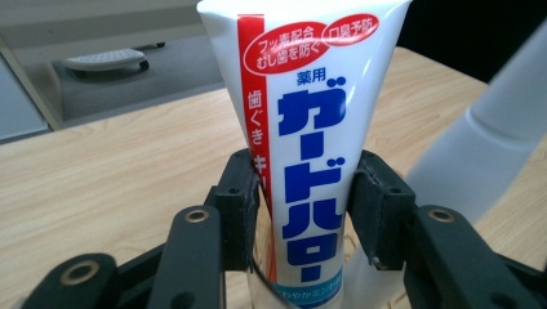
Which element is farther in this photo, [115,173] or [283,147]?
[115,173]

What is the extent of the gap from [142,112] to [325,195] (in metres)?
0.299

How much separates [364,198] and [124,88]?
162.5 centimetres

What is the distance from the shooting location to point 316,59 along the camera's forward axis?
7.0 cm

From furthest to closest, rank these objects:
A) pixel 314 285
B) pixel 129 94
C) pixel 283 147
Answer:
pixel 129 94, pixel 314 285, pixel 283 147

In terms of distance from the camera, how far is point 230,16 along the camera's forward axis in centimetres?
6.7

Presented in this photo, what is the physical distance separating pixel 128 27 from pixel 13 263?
1.107m

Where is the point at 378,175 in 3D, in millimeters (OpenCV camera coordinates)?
(31, 6, 83)

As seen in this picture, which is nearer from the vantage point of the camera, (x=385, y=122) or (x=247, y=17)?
(x=247, y=17)

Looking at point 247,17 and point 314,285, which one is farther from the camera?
point 314,285

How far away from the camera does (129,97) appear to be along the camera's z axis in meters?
1.392

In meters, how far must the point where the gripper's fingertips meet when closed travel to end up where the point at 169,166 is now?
0.185

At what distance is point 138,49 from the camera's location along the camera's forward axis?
1767 mm

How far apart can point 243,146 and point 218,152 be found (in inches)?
1.02

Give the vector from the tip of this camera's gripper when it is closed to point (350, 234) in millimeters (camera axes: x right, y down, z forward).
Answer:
(48, 53, 98)

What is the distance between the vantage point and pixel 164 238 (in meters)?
0.208

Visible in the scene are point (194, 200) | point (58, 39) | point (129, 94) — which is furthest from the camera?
point (129, 94)

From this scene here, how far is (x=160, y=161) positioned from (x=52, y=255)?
4.25 inches

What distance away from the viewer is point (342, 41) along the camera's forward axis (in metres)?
0.069

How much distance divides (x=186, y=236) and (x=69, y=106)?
1594mm

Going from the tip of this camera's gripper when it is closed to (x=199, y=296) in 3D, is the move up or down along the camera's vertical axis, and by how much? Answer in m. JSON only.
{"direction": "down", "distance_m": 0.016}

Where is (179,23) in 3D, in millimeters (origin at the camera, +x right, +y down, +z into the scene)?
(-387, -541, 1149)

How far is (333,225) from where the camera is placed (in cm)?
9.5

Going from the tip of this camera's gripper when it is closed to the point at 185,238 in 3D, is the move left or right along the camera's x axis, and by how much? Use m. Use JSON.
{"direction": "left", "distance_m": 0.029}

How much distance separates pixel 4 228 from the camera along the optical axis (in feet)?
0.693

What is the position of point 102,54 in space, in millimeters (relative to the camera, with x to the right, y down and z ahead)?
(-927, -543, 1504)

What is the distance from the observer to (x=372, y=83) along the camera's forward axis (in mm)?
75
